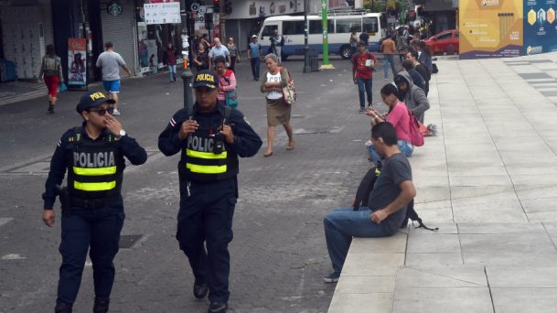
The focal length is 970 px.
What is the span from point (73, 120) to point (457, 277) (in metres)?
16.3

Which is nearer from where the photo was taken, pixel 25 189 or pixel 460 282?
pixel 460 282

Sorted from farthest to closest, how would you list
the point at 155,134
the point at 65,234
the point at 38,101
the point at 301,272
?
the point at 38,101 → the point at 155,134 → the point at 301,272 → the point at 65,234

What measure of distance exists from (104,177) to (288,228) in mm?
3800

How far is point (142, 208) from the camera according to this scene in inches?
466

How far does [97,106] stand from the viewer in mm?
7062

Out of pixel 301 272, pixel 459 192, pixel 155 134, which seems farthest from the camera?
pixel 155 134

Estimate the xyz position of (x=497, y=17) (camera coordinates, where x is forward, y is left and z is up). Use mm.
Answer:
(40798, -9214, 5841)

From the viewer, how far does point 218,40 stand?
88.6ft

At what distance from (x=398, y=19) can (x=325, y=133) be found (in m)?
62.2

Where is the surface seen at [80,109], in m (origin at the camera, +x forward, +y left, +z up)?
(7.15, 1.46, 0.35)

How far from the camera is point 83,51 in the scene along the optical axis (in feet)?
97.2

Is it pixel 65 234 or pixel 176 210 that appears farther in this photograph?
pixel 176 210

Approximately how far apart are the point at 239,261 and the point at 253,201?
2.92 meters

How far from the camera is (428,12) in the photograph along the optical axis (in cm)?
6577

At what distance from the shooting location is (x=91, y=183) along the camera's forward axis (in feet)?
23.0

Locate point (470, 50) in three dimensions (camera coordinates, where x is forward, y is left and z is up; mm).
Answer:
(41238, -8183, 4501)

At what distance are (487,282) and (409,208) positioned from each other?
193 cm

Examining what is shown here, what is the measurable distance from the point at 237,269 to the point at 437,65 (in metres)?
31.2

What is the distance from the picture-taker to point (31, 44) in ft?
103

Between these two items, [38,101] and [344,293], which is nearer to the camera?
[344,293]

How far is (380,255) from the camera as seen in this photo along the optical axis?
26.8ft

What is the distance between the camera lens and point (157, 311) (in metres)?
7.66
